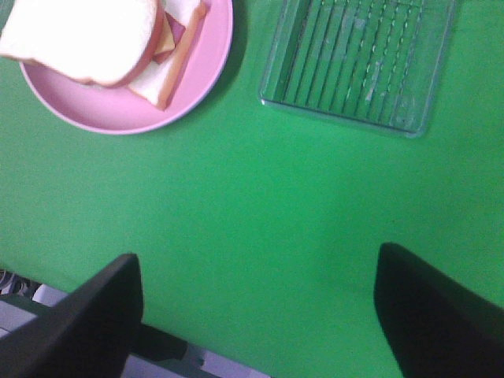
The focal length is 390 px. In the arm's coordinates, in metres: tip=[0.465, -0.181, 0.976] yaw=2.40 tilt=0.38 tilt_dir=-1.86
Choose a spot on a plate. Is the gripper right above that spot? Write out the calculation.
Plate: pixel (116, 112)
Going straight down, the gripper lands at: (290, 202)
Gap right in the picture ≈ -0.167 m
Gap up in the picture ≈ 0.083 m
Picture right, in the arm's axes = (cos(yaw), sin(yaw)) = (cos(2.40), sin(2.40)) = (-0.737, 0.675)
Picture up, in the arm's axes = (-sin(yaw), cos(yaw)) = (-0.675, -0.737)
Move = gap right × picture right + gap up × picture up = -0.167 × (-0.737, 0.675) + 0.083 × (-0.675, -0.737) = (0.067, -0.174) m
Target = tip + move = (0.465, -0.181) + (0.067, -0.174) = (0.532, -0.355) m
Distance to move = √(0.067² + (-0.174)²) = 0.186 m
Lined up (within 0.02 m)? 0.186 ≥ 0.02, so no
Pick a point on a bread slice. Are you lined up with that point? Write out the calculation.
Bread slice: pixel (100, 42)
Going straight down, the gripper lands at: (290, 202)
Gap right in the picture ≈ -0.163 m
Gap up in the picture ≈ 0.138 m
Picture right, in the arm's axes = (cos(yaw), sin(yaw)) = (cos(2.40), sin(2.40)) = (-0.737, 0.675)
Picture up, in the arm's axes = (-sin(yaw), cos(yaw)) = (-0.675, -0.737)
Move = gap right × picture right + gap up × picture up = -0.163 × (-0.737, 0.675) + 0.138 × (-0.675, -0.737) = (0.027, -0.212) m
Target = tip + move = (0.465, -0.181) + (0.027, -0.212) = (0.492, -0.393) m
Distance to move = √(0.027² + (-0.212)²) = 0.214 m
Lined up (within 0.02 m)? 0.214 ≥ 0.02, so no
